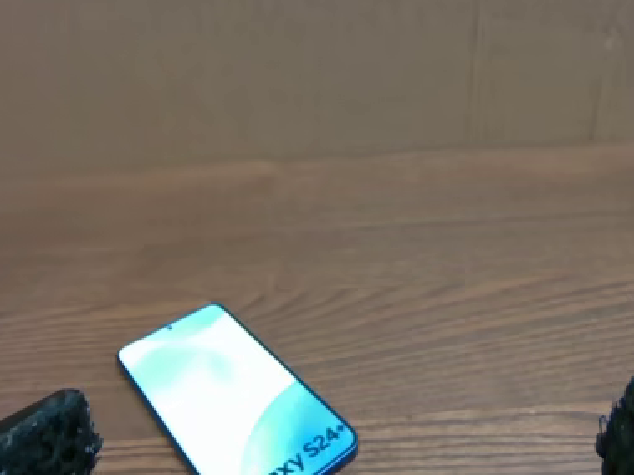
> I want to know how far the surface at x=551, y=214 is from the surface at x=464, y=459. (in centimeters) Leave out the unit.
27.0
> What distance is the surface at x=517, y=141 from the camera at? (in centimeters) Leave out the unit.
60.4
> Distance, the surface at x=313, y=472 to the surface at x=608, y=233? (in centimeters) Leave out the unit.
31.9
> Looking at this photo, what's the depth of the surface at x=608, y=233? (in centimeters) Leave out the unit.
43.5
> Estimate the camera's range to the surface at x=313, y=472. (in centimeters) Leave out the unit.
26.7
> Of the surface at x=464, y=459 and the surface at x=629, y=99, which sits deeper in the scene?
surface at x=629, y=99
